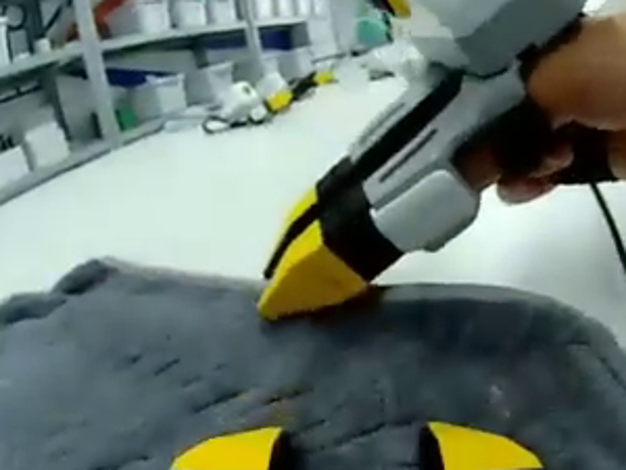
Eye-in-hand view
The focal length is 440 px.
At what distance from the camera does point (464, 184) appear?

133 millimetres.

At what distance from the camera does point (82, 318) appear?

213 millimetres.

At what distance from the camera does point (243, 385) appear?

150 millimetres.

At what distance from the camera does point (103, 166) appear?

920 millimetres.

At what distance from the camera does point (568, 82) appear?

118 millimetres.

At what distance from the camera does point (36, 113) appear?

2371 millimetres.

Tell me how far it is between point (243, 385) and point (36, 113).

2950 millimetres.

